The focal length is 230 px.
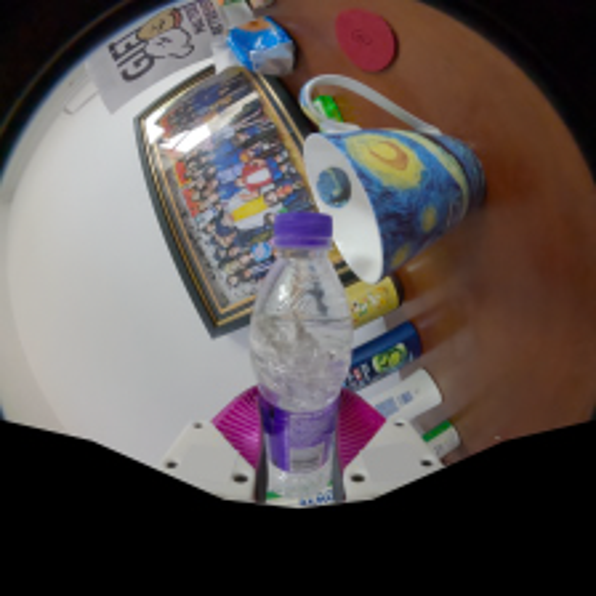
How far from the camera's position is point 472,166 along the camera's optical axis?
0.300ft

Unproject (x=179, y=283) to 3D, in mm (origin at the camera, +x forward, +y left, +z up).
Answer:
(474, 269, 30)

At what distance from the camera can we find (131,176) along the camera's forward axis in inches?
16.26

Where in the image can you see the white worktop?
[94, 347]

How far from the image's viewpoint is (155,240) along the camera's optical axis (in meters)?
0.45

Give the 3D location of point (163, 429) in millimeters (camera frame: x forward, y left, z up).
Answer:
(545, 428, -419)

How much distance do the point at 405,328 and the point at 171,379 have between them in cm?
55.9

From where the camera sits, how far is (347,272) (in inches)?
15.22

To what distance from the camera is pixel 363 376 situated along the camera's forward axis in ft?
1.11

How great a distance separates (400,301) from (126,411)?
0.84 metres

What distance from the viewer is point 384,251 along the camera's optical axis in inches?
3.62

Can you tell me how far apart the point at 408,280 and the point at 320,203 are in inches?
7.89

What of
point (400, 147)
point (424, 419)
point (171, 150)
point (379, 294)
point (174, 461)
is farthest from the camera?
point (424, 419)

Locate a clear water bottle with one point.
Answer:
(299, 360)

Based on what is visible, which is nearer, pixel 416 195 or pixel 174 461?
pixel 174 461

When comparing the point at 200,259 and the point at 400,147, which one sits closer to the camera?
the point at 400,147

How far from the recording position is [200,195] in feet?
1.28

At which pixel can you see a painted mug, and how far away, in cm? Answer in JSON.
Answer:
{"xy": [400, 182], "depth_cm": 8.2}

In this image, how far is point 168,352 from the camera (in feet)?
1.65

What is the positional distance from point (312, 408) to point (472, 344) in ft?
0.67
